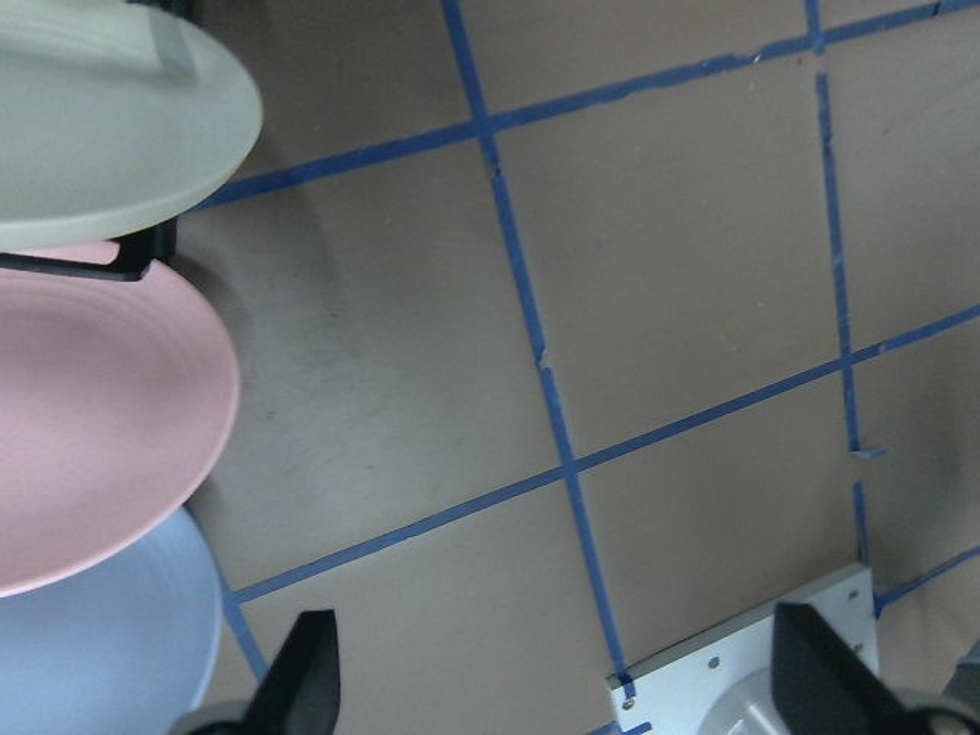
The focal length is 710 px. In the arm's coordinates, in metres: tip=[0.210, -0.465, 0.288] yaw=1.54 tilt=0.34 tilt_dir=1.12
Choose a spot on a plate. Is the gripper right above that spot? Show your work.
Plate: pixel (130, 115)
Spot straight below the gripper: (368, 352)
Gap right in the image ≈ -0.101 m
Gap up in the image ≈ 0.129 m
Image right, in the arm's axes = (cos(yaw), sin(yaw)) = (cos(1.54), sin(1.54)) = (0.031, 1.000)
Image up, in the arm's axes = (-sin(yaw), cos(yaw)) = (-1.000, 0.031)
Move = gap right × image right + gap up × image up = -0.101 × (0.031, 1.000) + 0.129 × (-1.000, 0.031) = (-0.132, -0.097) m
New position = tip + move = (0.210, -0.465) + (-0.132, -0.097) = (0.078, -0.562) m
Length of the move = √((-0.132)² + (-0.097)²) = 0.164 m
Lined up (within 0.02 m)? 0.164 ≥ 0.02, so no
